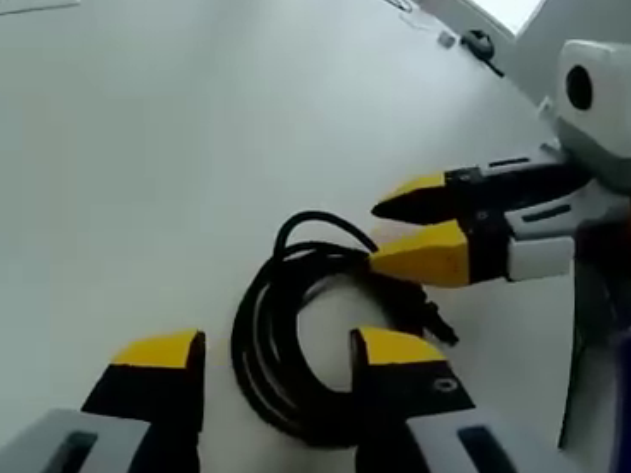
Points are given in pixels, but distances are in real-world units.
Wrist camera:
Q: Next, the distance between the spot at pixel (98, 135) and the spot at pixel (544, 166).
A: 10.2 inches
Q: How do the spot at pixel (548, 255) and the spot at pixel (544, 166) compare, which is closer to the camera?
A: the spot at pixel (548, 255)
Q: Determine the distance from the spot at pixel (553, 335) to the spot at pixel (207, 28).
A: 18.3 inches
